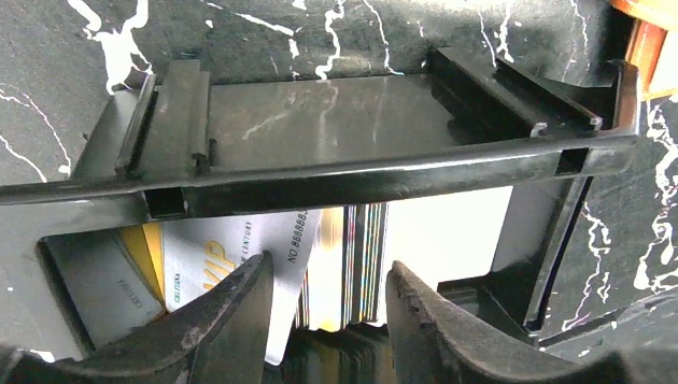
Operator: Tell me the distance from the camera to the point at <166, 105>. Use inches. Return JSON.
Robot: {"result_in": 4.9}
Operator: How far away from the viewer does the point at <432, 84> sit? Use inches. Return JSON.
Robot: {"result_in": 6.2}
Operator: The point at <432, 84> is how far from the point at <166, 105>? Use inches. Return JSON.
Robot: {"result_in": 3.3}
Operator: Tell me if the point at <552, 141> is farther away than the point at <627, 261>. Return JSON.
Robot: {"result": false}
